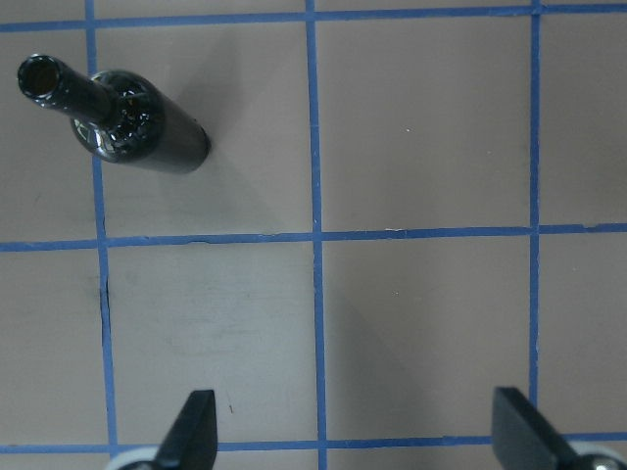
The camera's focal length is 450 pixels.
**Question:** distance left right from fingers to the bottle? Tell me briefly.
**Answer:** 15.0 centimeters left, roughly.

